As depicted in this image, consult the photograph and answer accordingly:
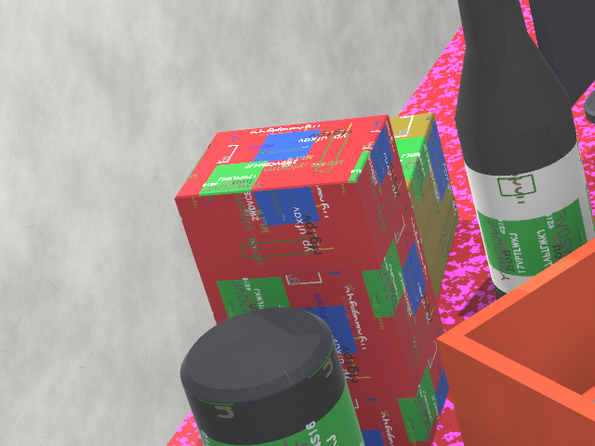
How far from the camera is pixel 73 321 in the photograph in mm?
1233

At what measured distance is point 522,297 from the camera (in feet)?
2.697

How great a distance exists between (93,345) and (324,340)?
51.4 centimetres

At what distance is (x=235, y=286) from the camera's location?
837mm

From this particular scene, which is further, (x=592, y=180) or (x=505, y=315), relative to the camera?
(x=592, y=180)

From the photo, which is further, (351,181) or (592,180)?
(592,180)

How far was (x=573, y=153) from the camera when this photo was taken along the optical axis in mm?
857

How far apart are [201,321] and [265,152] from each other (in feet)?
1.898

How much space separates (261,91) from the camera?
4.911 ft

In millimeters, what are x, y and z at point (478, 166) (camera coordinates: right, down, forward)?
(93, -29, 858)

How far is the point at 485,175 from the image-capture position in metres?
0.856

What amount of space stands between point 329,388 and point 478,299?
226 mm

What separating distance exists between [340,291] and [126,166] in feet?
1.670

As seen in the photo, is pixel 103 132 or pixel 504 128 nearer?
pixel 504 128

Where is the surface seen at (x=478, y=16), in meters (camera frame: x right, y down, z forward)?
(0.089, -0.102, 0.823)

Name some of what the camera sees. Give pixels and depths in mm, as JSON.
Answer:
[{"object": "box", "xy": [326, 257], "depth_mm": 812}]

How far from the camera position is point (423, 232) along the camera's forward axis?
0.968 meters

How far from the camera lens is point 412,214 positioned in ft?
2.830
